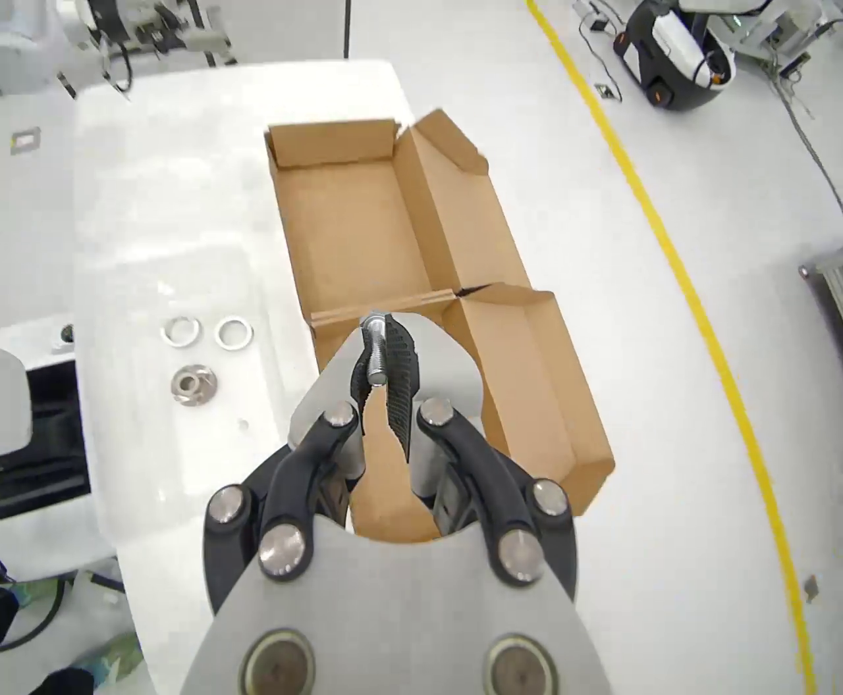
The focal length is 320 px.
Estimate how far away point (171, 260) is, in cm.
45.9
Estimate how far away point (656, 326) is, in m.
1.491
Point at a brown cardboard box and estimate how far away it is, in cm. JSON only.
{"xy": [390, 223], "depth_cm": 54.4}
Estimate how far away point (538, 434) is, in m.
0.485
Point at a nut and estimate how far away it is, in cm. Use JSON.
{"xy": [191, 384], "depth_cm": 41.7}
